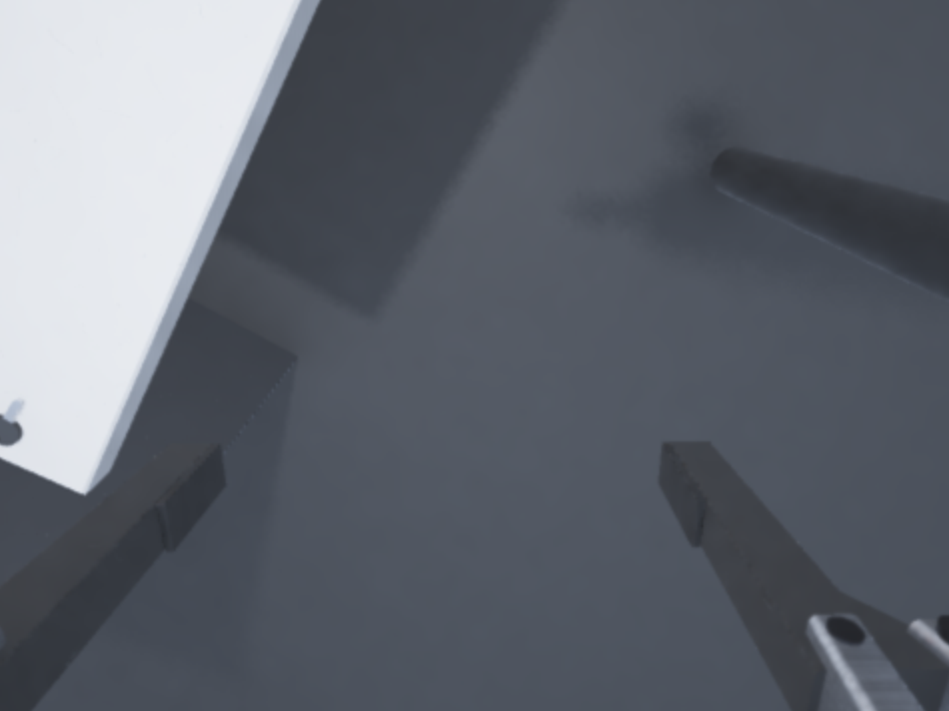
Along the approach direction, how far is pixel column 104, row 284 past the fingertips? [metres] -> Approximately 0.214 m.
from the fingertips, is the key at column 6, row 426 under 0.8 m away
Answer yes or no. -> yes
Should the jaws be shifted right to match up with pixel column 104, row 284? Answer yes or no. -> no
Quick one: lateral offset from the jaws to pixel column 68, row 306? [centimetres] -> My estimate is 23.6 cm to the left.
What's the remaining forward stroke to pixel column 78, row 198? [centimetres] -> Something like 20.8 cm.
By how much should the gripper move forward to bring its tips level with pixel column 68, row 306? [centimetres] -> Looks like 21.6 cm.
